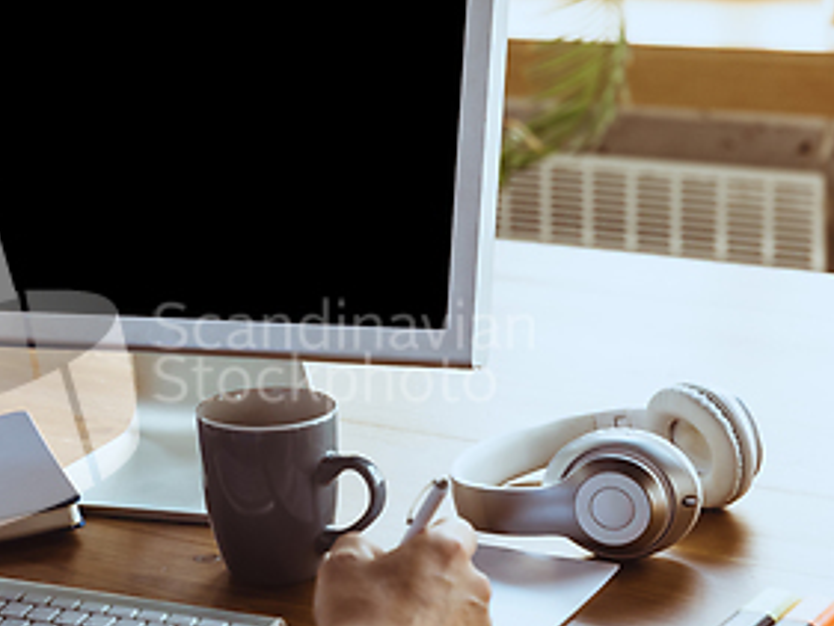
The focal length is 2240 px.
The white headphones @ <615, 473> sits 50.8 inches from the camera.
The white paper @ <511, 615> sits 49.1 inches from the camera.
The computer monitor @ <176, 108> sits 55.0 inches from the camera.
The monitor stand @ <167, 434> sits 58.8 inches from the camera.
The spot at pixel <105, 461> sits 57.7 inches from the camera.
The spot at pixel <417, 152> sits 53.1 inches from the camera.
